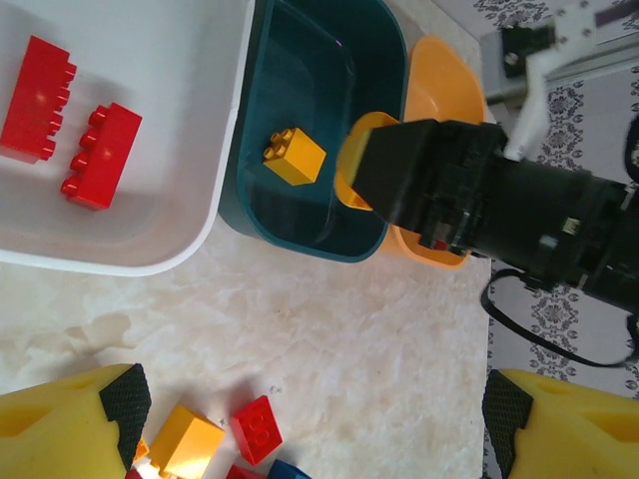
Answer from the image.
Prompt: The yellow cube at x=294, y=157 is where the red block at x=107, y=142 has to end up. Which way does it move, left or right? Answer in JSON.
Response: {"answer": "right"}

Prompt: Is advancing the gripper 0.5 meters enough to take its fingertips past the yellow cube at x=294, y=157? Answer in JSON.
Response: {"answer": true}

